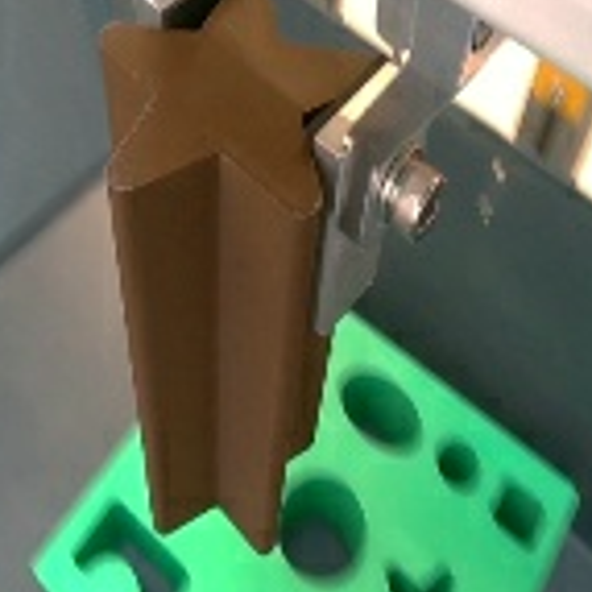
Operator: Is pixel (x=151, y=10) in front of pixel (x=378, y=353), as seen from the camera?
A) No
B) Yes
Robot: B) Yes
Operator: Please tell me whether pixel (x=233, y=192) or pixel (x=474, y=478) is farther from the camera.
A) pixel (x=474, y=478)
B) pixel (x=233, y=192)
Robot: A) pixel (x=474, y=478)
Operator: Which is the more distant of pixel (x=573, y=291) and pixel (x=180, y=250)?
A) pixel (x=573, y=291)
B) pixel (x=180, y=250)
Robot: A) pixel (x=573, y=291)
Operator: Would pixel (x=213, y=26) be more than 19 centimeters from the camera in this shot?
A) Yes
B) No
Robot: B) No
